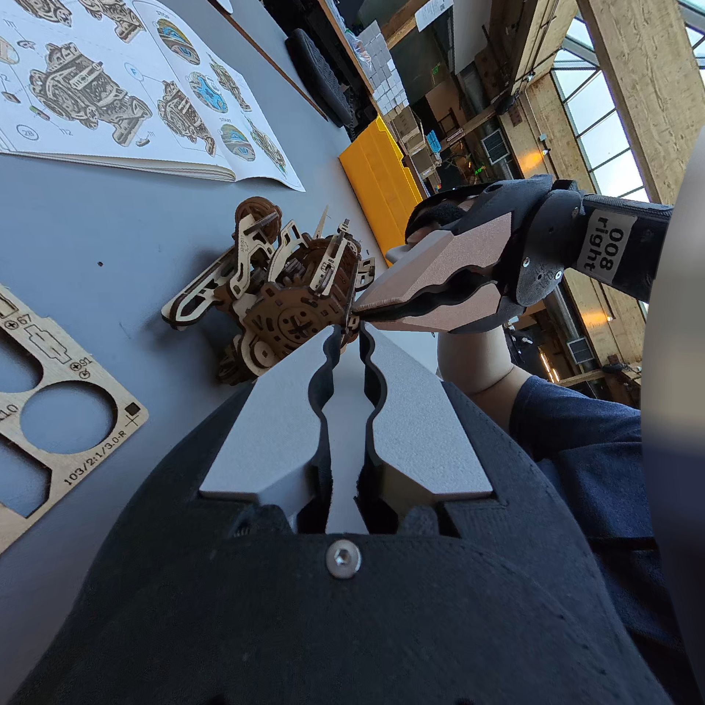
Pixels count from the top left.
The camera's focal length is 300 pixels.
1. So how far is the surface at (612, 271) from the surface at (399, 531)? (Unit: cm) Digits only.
20.6
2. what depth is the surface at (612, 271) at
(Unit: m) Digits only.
0.177
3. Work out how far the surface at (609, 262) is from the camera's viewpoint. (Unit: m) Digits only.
0.177
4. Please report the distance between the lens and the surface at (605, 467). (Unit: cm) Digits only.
29.9
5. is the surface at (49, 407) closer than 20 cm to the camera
yes
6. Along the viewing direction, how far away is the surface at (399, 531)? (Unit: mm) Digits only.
58
